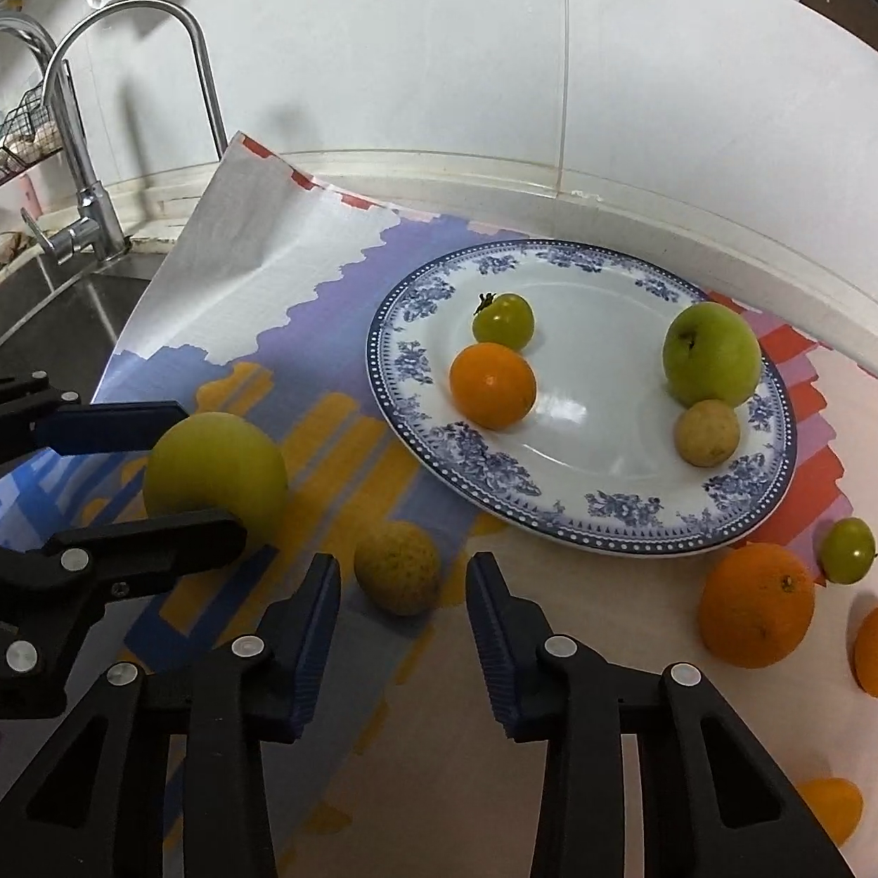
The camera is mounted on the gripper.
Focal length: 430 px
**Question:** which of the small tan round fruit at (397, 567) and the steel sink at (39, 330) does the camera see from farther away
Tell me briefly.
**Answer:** I think the steel sink.

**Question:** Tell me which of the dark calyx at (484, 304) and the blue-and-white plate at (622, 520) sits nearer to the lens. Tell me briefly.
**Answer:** Should be the blue-and-white plate.

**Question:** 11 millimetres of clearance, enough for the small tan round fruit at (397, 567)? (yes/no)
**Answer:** no

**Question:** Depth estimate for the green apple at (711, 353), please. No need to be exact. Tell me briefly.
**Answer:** I'd estimate 139 millimetres.

